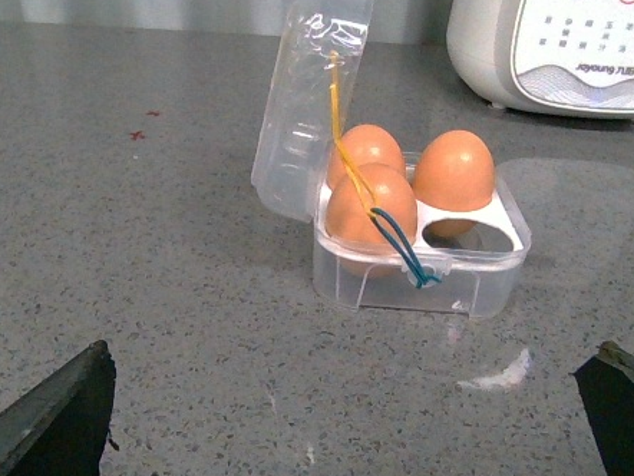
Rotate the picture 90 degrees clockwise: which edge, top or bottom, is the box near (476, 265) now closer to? Bottom.
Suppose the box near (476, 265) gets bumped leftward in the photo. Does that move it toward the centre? Yes.
